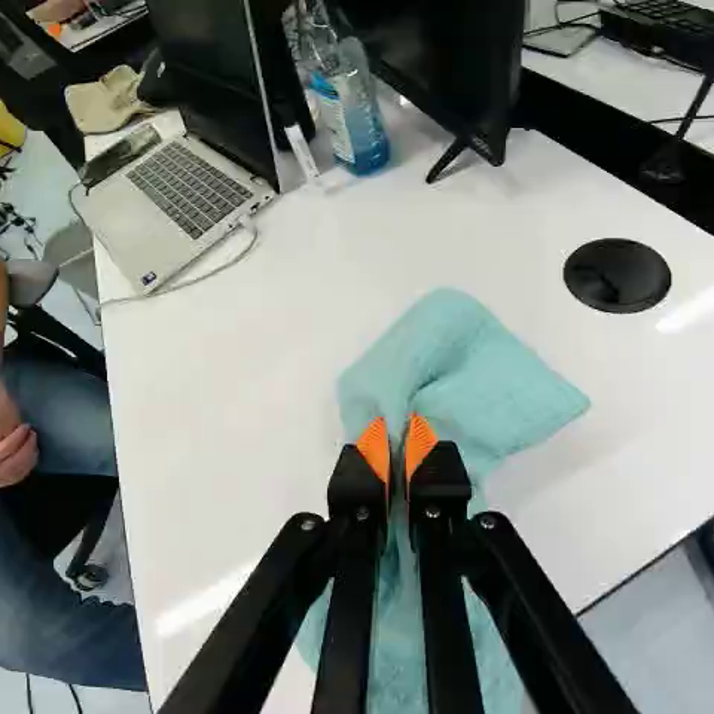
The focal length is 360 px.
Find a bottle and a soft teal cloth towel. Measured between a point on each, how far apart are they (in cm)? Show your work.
Bottle: pixel (339, 75), depth ≈ 38.3 cm
Soft teal cloth towel: pixel (448, 365), depth ≈ 21.7 cm
Gap in the image plane ≈ 33.2 cm
Depth gap = 38.3 − 21.7 = 16.6 cm
Straight-line distance = √(gap in the image plane² + depth gap²) = √(33.2² + 16.6²) = 37.1 cm
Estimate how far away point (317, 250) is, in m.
0.427
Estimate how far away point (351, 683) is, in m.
0.080
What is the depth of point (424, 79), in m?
0.400
